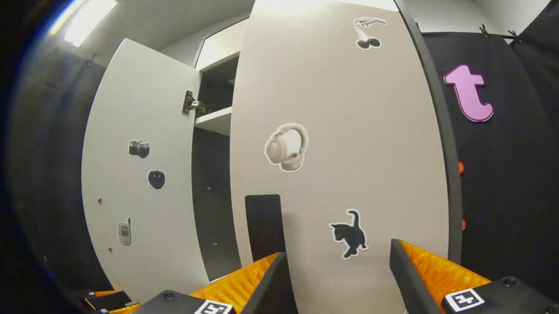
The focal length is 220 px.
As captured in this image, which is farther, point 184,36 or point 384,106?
point 184,36

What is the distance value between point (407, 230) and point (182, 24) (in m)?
2.232

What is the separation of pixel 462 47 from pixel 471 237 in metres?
0.923

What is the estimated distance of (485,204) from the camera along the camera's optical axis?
49.7cm

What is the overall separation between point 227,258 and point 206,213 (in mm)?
160

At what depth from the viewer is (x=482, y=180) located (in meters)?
0.517

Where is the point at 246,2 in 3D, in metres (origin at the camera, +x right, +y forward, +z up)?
(-0.378, 1.373, 1.442)

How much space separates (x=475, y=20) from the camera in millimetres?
771

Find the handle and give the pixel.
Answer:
[265,226]

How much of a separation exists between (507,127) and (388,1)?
2.315 ft

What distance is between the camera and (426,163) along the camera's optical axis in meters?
0.213

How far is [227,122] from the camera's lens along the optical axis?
1.656 feet

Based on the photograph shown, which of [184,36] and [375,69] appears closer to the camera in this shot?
[375,69]

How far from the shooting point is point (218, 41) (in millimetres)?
510

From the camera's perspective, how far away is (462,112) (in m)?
0.580

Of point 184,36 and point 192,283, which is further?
point 184,36

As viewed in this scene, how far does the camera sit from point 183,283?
1.234 feet

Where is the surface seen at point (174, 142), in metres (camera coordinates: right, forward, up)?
(-0.236, 0.442, 0.035)
